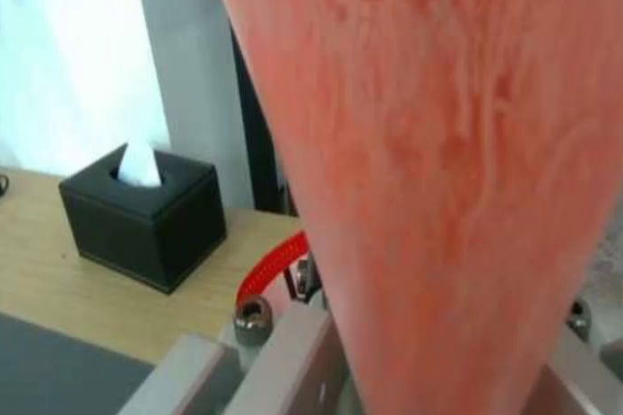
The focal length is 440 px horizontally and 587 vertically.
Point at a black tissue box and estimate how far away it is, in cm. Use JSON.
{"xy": [152, 234], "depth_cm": 55.3}
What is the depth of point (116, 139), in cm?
79.5
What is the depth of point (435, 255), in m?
0.054
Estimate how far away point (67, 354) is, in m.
0.521
